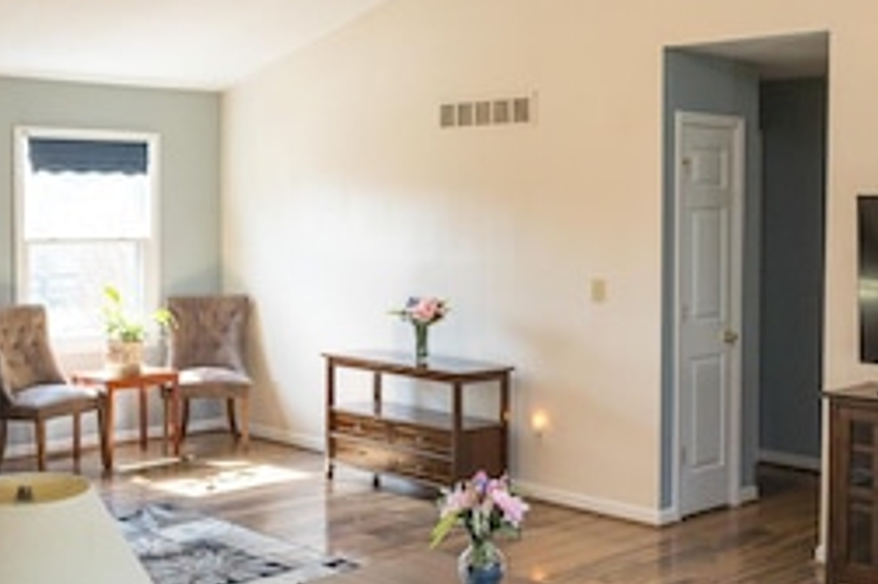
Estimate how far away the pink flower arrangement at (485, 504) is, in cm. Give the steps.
Endpoints: (438, 508), (529, 508)
True size ≈ 25.7 cm
Apparent size = 529 - 438 = 91 px
Focal length ≈ 1270 px
Depth = focal length * true size / apparent size = 1270 * 25.7 / 91 = 358.7 cm
